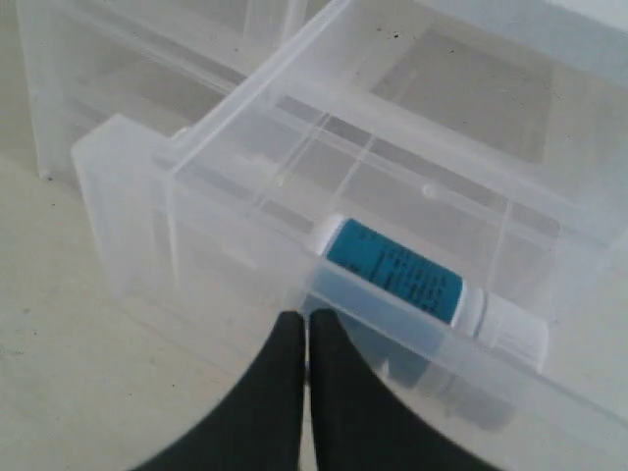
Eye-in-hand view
Is the spot at (362,293) more than 9 in from where the picture was taken? Return a boolean. false
Which of these two is further from the camera: the spot at (37,86), the spot at (367,269)? Answer in a sentence. Seen from the camera, of the spot at (37,86) and the spot at (367,269) the further one is the spot at (37,86).
How far does the spot at (371,256) lie from the point of view of this shot in inches? Answer in a sentence. The spot at (371,256) lies at roughly 5.6 in from the camera.
Along the viewing direction, how far away is the spot at (397,114) in inches? Answer in a sentence. The range from the camera to the spot at (397,114) is 10.0 in.
